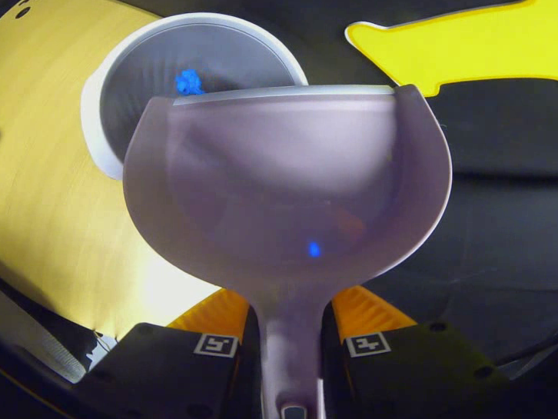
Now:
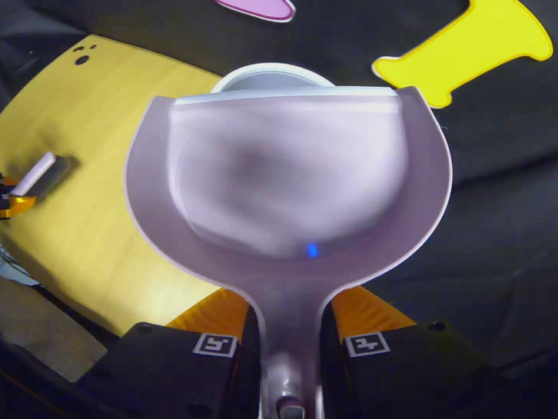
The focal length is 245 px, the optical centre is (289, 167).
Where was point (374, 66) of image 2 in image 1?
[348, 32]
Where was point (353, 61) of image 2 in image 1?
[321, 21]
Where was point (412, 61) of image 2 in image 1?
[405, 37]
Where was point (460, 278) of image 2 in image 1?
[397, 275]
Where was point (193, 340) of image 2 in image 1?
on the gripper
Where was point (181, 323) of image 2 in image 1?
on the gripper
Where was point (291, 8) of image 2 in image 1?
out of view
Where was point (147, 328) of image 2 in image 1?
on the gripper
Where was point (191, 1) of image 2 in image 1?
out of view
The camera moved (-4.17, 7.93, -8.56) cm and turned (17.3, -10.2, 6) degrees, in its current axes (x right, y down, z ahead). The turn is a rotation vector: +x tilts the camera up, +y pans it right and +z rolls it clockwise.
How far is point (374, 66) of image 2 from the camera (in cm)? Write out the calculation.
Same point in image 1: (348, 32)
Lens distortion: too large to triangulate
Depth ≈ 36.0 cm
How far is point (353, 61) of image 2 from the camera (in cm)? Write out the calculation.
Same point in image 1: (321, 21)
Lens distortion: too large to triangulate
Depth ≈ 37.0 cm
